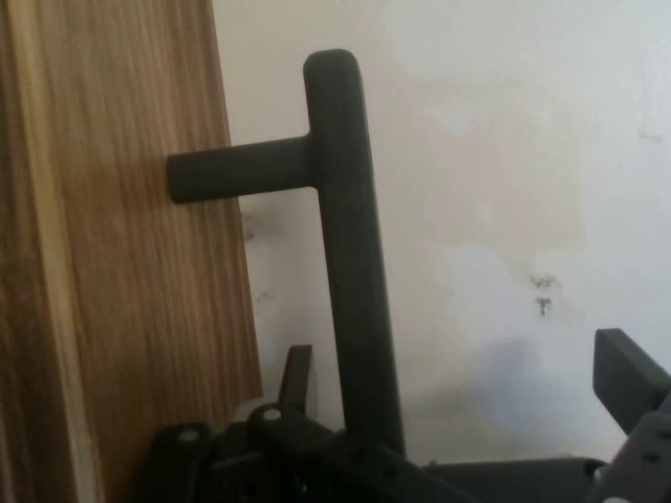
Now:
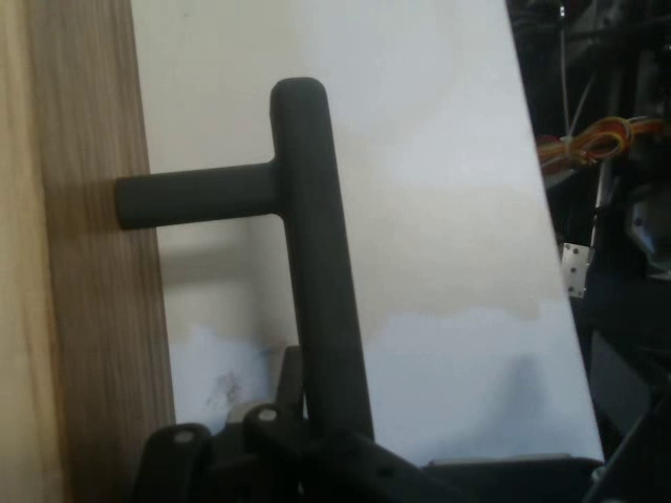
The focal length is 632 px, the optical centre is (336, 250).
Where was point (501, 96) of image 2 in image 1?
out of view
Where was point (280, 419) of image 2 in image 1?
on the gripper
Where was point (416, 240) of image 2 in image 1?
out of view
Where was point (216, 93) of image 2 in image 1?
out of view
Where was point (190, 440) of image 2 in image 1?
on the gripper
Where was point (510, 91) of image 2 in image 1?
out of view
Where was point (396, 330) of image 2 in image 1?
out of view
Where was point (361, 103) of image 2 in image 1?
out of view
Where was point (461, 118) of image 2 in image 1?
out of view
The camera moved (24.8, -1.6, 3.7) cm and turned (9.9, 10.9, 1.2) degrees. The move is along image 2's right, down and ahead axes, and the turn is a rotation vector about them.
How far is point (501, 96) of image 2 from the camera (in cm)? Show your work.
Same point in image 1: out of view, so can't triangulate
Estimated depth ≈ 24.6 cm
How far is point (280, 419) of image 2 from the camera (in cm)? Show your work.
Same point in image 1: it moves with the camera, so can't triangulate
Estimated depth ≈ 12.6 cm
